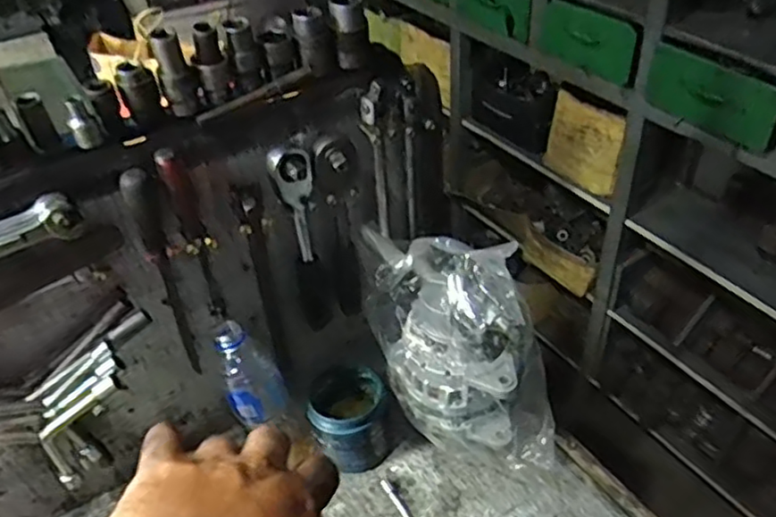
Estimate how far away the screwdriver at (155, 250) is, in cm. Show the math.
Edge pixels: (143, 169), (194, 371)
Actual size parallel to the image plane ≈ 20.3 cm
Size in pixels = √((194 - 143)² + (371 - 169)²) = 208 px
Focal length ≈ 630 px
Depth = focal length · actual size / size in pixels = 630 · 20.3 / 208 = 61.5 cm
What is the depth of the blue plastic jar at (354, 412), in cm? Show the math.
Edge pixels: (348, 366), (348, 473)
Actual size parallel to the image plane ≈ 12.8 cm
Size in pixels = 473 - 366 = 107 px
Depth = focal length · actual size / size in pixels = 630 · 12.8 / 107 = 75.4 cm
